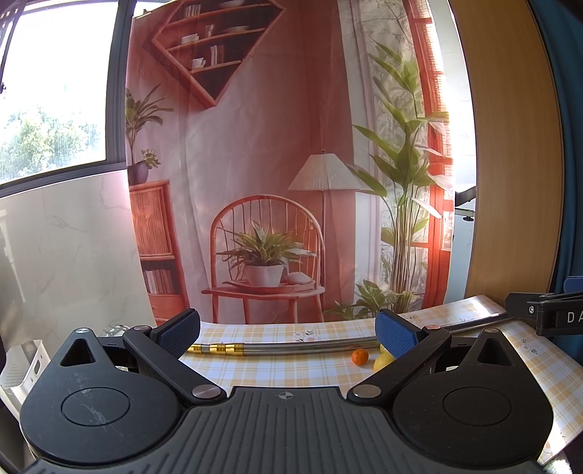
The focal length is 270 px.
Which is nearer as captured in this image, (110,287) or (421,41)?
(421,41)

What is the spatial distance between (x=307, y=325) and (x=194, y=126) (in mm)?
751

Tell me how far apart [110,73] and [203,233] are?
108.0 cm

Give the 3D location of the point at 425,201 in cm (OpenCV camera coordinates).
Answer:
(49.1, -16.1, 86.8)

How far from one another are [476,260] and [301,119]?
0.747m

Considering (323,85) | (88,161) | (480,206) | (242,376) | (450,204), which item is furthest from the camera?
(88,161)

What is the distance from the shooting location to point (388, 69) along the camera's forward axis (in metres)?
0.755

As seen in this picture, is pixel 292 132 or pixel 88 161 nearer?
pixel 292 132

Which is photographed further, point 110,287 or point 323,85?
point 110,287

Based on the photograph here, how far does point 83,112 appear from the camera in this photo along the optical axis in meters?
1.026

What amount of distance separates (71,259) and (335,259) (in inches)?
45.90

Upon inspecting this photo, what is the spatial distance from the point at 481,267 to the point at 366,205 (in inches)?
17.88

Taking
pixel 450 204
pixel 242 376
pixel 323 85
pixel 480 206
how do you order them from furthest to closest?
pixel 450 204 → pixel 323 85 → pixel 480 206 → pixel 242 376

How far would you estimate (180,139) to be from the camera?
34.18 inches

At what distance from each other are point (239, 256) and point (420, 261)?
0.665m

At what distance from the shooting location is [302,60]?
76.9cm

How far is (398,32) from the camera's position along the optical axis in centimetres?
70.6

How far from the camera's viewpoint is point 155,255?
990mm

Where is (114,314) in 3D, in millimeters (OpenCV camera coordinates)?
(-862, 340, 1142)

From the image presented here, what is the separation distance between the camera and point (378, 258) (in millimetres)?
942

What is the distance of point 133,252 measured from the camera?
1172 millimetres

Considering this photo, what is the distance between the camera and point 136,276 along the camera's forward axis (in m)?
1.204

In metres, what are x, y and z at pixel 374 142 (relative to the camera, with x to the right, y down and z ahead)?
(0.292, -0.346, 0.832)
